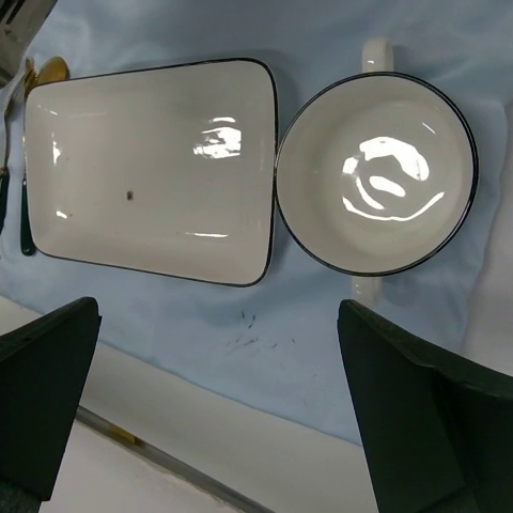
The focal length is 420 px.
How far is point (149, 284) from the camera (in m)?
0.364
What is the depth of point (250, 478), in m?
0.348
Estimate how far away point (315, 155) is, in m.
0.260
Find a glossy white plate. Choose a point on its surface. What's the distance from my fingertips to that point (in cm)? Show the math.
Where the fingertips would meet: at (216, 307), depth ≈ 14.9 cm
Glossy white plate: at (151, 162), depth ≈ 33.8 cm
Forward = object depth − fingertip depth = 33.8 − 14.9 = 18.9 cm
Right of the fingertips ≈ -6.0 cm
Down from the fingertips ≈ -9.2 cm
Total distance = √(forward² + right² + down²) = √(18.9² + (-6.0)² + (-9.2)²) = 21.9 cm
